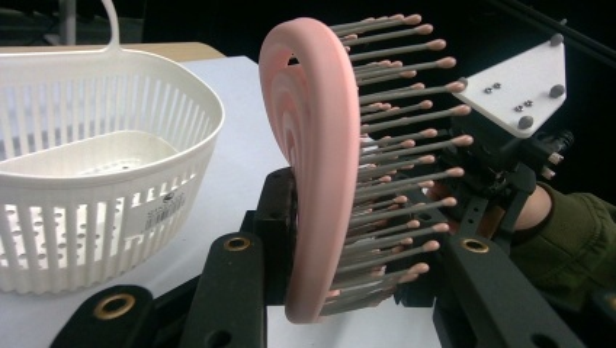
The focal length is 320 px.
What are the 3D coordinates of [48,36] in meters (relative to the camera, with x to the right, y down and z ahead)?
(-1.353, -0.718, 1.632)

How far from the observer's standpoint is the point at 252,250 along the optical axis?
0.069m

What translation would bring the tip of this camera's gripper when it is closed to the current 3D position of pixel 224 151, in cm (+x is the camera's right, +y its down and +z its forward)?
(-10.5, -3.3, 24.6)

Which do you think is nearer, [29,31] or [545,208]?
[545,208]

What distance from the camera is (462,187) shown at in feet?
0.722

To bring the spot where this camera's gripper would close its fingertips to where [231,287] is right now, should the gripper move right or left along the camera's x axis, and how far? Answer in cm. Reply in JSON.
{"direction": "left", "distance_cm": 2.3}

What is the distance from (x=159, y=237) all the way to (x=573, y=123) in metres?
1.346

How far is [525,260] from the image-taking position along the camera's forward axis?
10.94 inches

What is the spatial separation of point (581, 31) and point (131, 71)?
1.351m

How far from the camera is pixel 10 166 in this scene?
20.4 centimetres

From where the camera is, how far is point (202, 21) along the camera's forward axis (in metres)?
1.501

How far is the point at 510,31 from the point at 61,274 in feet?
4.488

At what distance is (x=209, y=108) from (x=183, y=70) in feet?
0.126

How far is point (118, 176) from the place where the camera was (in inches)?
5.65

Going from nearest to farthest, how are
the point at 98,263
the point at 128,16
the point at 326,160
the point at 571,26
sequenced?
the point at 326,160, the point at 98,263, the point at 571,26, the point at 128,16

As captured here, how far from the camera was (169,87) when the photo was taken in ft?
0.839

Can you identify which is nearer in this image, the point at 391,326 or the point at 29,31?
the point at 391,326

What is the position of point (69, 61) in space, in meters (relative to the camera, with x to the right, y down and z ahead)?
(-0.153, -0.072, 0.200)

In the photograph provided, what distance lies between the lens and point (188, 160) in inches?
7.07

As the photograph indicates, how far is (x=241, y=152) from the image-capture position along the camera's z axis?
37.2cm

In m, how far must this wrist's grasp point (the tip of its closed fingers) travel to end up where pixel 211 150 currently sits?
0.124

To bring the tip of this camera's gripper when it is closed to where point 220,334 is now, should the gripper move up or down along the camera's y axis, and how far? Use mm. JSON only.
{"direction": "down", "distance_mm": 17}

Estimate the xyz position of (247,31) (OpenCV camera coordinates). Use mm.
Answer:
(-283, -672, 1473)

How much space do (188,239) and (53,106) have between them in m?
0.130

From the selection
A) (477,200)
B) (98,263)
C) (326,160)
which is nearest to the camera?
(326,160)

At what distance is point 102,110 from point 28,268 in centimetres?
12.7

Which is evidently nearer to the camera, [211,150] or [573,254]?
[211,150]
